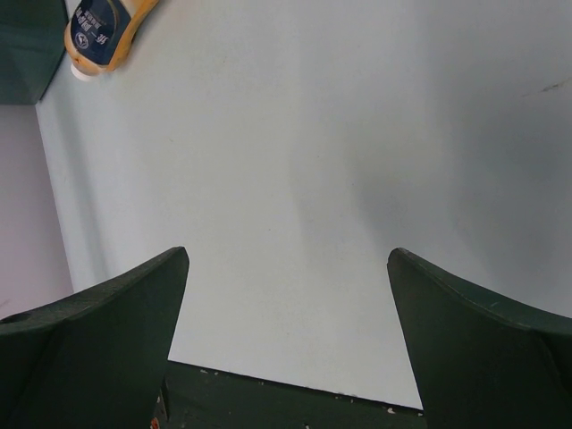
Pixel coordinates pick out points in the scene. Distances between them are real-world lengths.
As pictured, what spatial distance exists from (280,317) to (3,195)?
28.22 inches

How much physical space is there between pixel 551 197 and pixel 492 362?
118mm

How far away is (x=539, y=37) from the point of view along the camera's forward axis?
0.151 meters

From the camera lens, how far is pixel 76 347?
0.075 meters

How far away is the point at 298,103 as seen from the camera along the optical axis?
0.810 feet

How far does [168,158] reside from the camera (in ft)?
1.245

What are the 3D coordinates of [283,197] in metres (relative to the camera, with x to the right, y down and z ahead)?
(-0.005, -0.015, 0.269)

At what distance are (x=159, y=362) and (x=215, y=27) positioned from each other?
27.6 centimetres

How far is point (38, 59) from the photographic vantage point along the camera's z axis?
0.559 meters

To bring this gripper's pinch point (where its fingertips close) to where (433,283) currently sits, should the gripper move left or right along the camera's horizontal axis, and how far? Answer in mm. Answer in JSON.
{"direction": "right", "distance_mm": 43}

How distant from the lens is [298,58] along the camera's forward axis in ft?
0.792

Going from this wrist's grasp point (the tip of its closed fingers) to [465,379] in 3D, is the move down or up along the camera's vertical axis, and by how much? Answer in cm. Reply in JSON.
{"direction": "down", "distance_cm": 2.3}

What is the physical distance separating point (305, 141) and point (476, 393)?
19.5cm

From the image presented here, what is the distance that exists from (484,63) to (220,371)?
0.351m

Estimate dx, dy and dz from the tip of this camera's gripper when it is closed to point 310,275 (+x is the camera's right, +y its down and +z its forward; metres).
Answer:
(0.016, 0.027, 0.111)

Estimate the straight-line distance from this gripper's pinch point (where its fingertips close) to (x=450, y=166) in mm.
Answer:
102

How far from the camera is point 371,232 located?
0.221 meters

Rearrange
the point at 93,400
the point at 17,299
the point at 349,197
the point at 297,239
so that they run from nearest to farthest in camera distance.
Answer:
the point at 93,400, the point at 349,197, the point at 297,239, the point at 17,299

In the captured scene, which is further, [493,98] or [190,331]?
[190,331]

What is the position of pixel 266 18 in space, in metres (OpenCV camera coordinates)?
(-0.017, -0.146, 0.256)

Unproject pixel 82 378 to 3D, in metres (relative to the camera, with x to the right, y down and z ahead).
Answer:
(-0.047, 0.036, 0.077)

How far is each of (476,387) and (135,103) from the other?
0.442 metres

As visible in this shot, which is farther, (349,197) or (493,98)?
(349,197)

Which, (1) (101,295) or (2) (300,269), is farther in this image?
(2) (300,269)

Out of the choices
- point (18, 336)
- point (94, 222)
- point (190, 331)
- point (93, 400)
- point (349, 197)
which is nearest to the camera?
point (18, 336)

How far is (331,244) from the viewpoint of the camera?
24.3 centimetres

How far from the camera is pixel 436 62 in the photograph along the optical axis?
180mm
